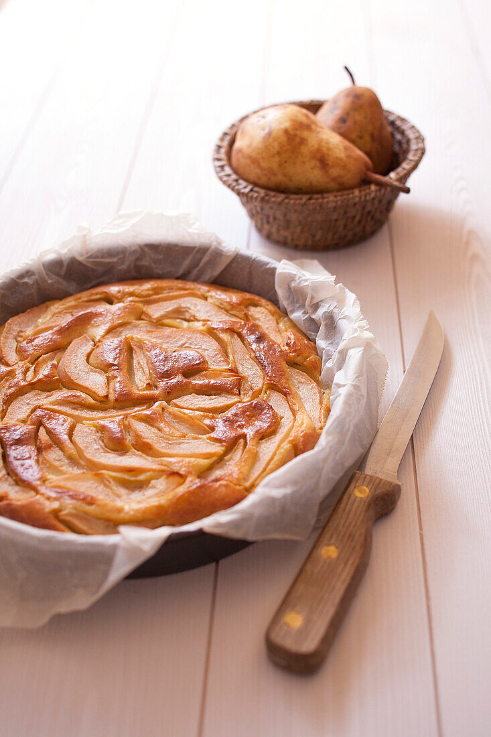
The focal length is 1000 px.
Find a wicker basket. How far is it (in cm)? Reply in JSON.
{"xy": [327, 208], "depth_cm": 67.9}
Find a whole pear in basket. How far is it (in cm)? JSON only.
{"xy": [299, 154], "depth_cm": 68.3}
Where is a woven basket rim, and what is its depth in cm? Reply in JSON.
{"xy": [301, 198], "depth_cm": 67.9}
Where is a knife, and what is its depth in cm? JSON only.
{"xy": [352, 524], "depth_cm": 52.5}
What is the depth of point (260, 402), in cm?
57.0
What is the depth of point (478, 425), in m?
0.601
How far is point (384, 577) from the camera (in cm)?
53.1
